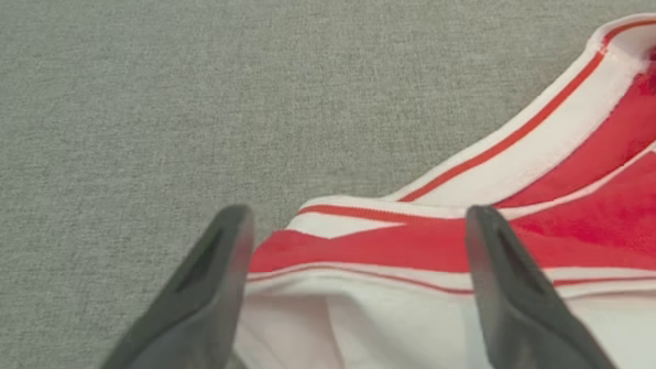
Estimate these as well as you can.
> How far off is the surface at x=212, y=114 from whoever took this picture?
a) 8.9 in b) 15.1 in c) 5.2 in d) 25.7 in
a
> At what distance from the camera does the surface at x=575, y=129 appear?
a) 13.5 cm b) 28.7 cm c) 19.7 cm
c
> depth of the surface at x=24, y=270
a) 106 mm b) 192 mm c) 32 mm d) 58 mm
b
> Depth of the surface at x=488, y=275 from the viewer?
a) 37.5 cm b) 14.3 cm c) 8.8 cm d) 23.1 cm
c
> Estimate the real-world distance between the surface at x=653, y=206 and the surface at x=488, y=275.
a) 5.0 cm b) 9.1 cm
b
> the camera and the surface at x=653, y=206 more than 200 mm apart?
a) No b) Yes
a
